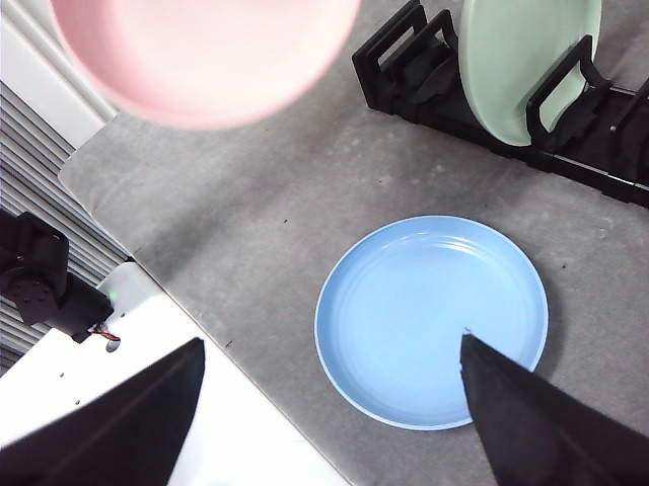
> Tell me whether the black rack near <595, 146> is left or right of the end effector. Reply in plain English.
The black rack? right.
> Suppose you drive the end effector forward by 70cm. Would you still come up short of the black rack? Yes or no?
No
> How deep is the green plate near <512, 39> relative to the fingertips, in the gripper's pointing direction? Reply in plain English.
35.5cm more.
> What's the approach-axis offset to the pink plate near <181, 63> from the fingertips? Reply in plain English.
24.3cm or so.
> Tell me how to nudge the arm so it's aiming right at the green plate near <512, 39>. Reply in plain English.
Shift it 16.5cm to the right and 9.2cm up.
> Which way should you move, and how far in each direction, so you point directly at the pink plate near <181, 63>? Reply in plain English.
I'd say 10.7cm to the left and 7.2cm up.
